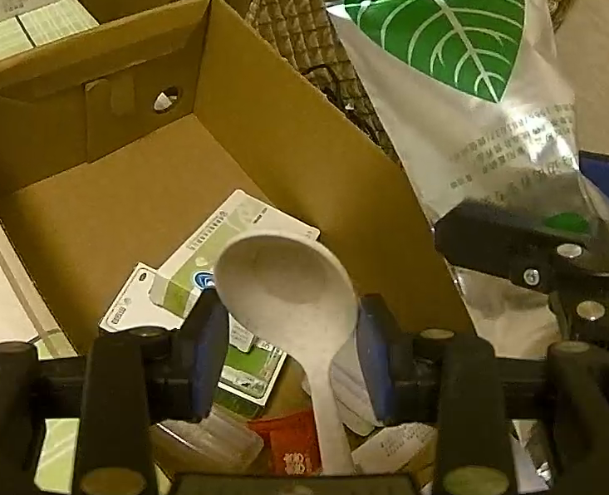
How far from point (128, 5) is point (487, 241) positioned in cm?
82.1

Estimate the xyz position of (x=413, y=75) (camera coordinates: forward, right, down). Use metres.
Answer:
(0.191, 0.035, -0.054)

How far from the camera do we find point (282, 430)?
370 mm

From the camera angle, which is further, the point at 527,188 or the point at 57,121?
the point at 57,121

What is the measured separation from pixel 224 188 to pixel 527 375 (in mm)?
407

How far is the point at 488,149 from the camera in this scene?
184mm

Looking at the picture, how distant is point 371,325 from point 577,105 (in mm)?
748

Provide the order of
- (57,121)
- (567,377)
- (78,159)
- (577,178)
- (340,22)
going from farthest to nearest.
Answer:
(78,159) > (57,121) > (340,22) > (577,178) > (567,377)

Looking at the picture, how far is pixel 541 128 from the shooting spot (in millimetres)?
178

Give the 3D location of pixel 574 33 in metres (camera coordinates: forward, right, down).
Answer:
(0.705, 0.347, -0.263)

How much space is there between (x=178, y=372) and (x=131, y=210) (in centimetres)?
36.8

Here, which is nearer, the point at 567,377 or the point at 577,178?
the point at 567,377

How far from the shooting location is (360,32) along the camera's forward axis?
198 mm

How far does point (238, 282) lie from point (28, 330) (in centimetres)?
28.6

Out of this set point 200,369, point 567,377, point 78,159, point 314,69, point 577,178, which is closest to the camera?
point 567,377

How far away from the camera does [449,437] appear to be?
75 millimetres

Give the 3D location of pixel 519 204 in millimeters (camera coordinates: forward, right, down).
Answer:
(185, 67, -12)

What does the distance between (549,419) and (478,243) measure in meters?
0.095

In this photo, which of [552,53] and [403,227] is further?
[403,227]

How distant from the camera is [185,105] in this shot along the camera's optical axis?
50.3cm

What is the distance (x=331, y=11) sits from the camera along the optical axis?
0.665 ft

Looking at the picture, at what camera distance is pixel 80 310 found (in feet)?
1.319

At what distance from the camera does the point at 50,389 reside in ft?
0.316
